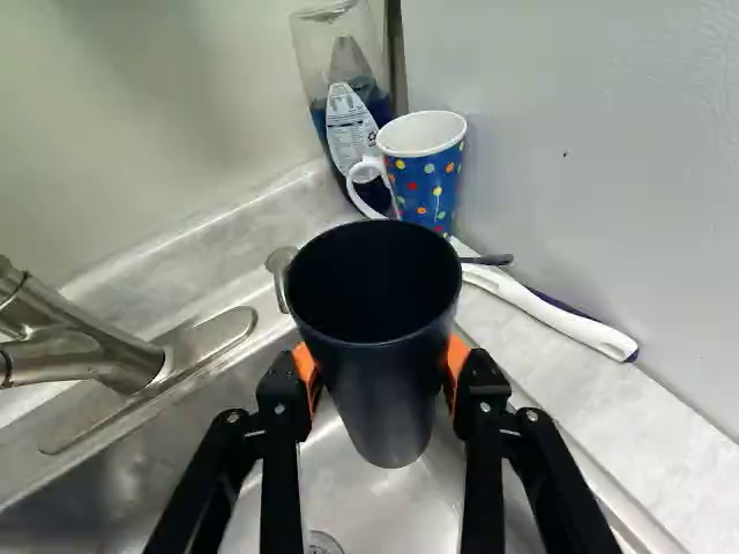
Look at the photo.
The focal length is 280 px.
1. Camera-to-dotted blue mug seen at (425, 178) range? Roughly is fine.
26 cm or so.
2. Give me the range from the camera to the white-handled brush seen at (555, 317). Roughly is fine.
Estimated at 26 cm.
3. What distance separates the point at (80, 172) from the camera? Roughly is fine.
26 cm, roughly.
